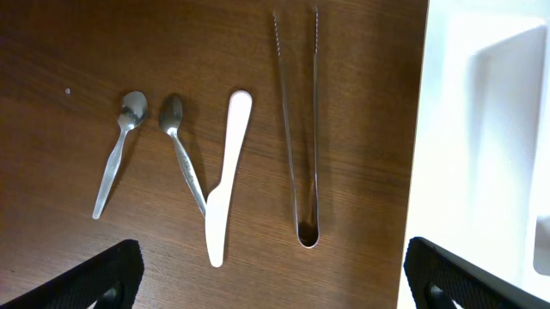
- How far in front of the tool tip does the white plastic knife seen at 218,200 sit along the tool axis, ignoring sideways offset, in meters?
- 0.158 meters
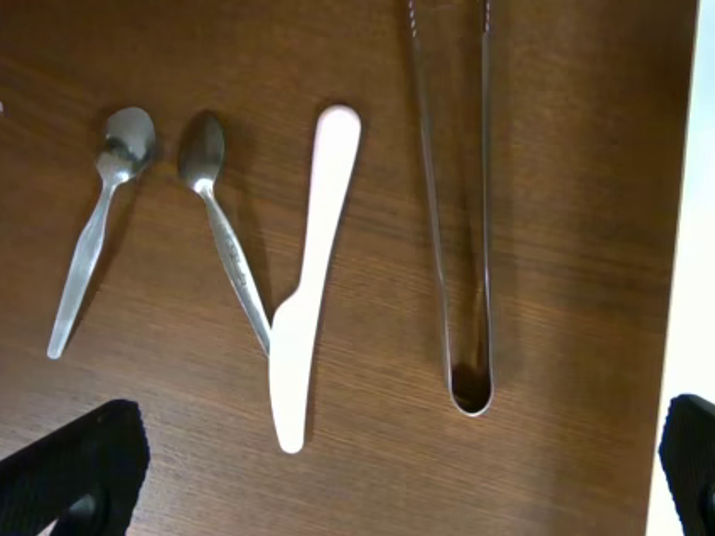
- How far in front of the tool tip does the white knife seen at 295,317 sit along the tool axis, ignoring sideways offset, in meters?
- 0.159 meters
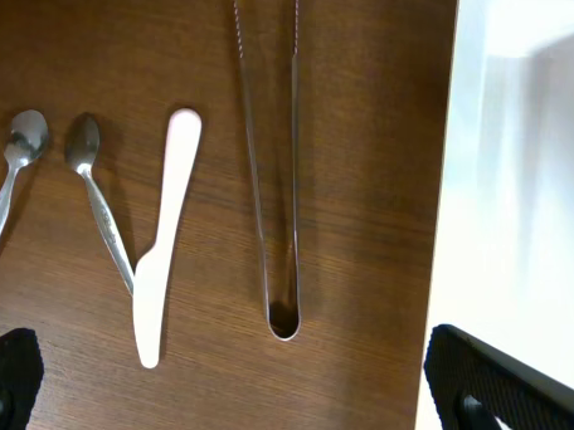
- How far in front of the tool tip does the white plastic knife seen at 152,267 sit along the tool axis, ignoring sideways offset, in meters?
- 0.159 meters
